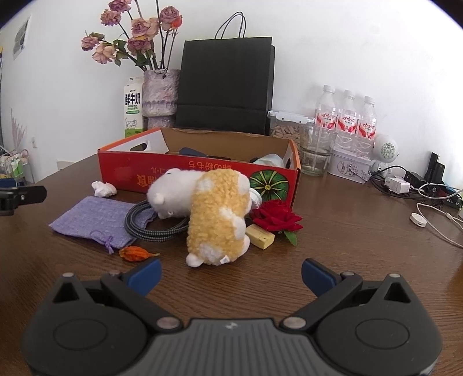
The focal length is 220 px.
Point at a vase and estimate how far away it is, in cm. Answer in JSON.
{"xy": [159, 97], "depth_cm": 53.8}
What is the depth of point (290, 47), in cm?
47.6
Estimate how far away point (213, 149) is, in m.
0.50
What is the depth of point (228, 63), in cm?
46.1
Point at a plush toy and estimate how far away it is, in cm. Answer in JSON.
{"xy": [217, 239], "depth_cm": 18.5}
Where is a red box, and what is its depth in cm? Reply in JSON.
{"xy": [132, 162], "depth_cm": 30.1}
